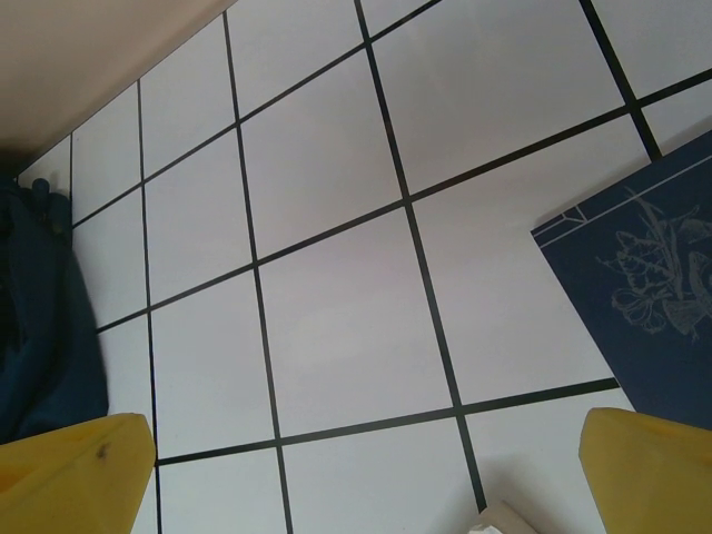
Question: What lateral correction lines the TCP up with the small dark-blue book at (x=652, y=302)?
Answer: right 10.1 centimeters

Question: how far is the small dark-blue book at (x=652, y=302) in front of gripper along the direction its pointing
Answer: 6.3 centimeters

